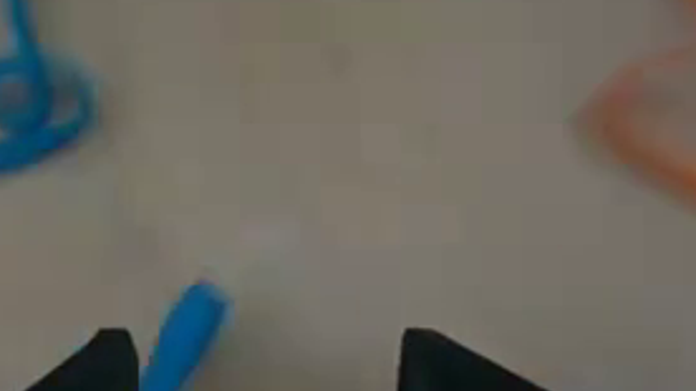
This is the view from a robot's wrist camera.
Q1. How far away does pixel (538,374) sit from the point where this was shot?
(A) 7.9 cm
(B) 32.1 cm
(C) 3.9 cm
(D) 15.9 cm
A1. D

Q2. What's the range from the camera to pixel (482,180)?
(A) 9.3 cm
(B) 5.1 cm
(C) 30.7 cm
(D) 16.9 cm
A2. D

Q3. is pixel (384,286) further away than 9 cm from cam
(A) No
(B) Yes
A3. B

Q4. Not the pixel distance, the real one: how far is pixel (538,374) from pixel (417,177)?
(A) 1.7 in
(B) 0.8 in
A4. A

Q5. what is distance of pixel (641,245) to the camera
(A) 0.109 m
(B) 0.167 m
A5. B

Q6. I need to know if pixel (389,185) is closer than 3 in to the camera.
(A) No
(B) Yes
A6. A

